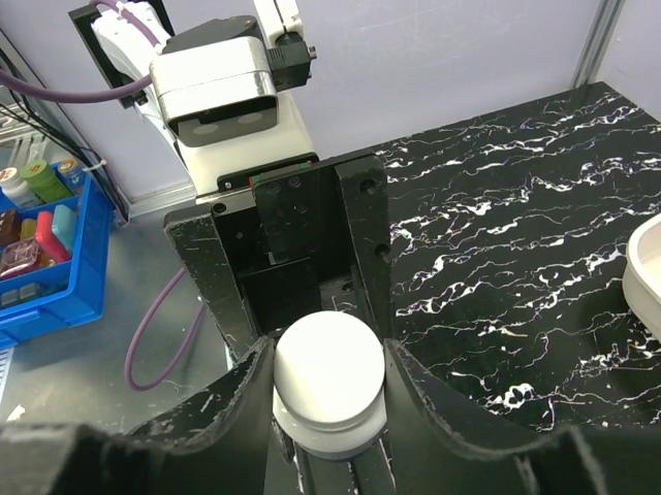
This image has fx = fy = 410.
the point at x=577, y=329 depth (from camera):
524mm
the point at x=377, y=146 z-depth:
750mm
the point at x=93, y=201 z-depth:
646mm
camera range to the point at x=412, y=167:
711mm
line length the point at x=377, y=146 to the point at x=615, y=327:
469mm
